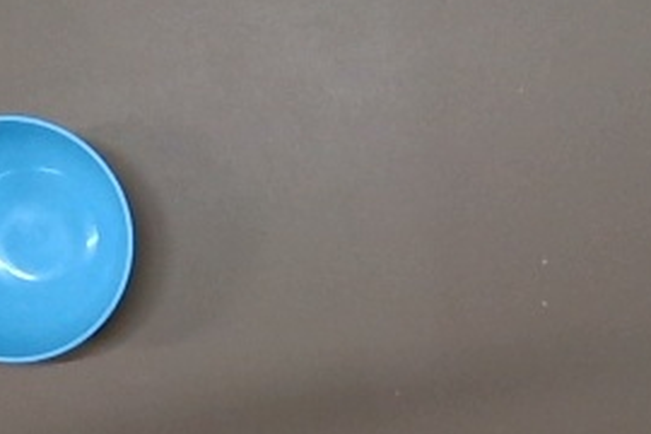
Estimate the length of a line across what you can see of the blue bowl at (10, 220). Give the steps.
Actual size ~ 13.7 cm
Opposite edges: (10, 116), (10, 360)
Size in the image = 360 - 116 = 244 px
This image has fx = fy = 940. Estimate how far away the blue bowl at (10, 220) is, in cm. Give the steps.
Distance from the camera = focal length * actual size / size in the image = 940 * 13.7 / 244 = 52.8 cm
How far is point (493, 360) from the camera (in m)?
0.558
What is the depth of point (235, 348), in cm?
56.3
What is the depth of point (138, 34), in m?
0.550
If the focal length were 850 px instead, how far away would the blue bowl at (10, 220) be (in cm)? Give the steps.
Distance from the camera = focal length * actual size / size in the image = 850 * 13.7 / 244 = 47.7 cm
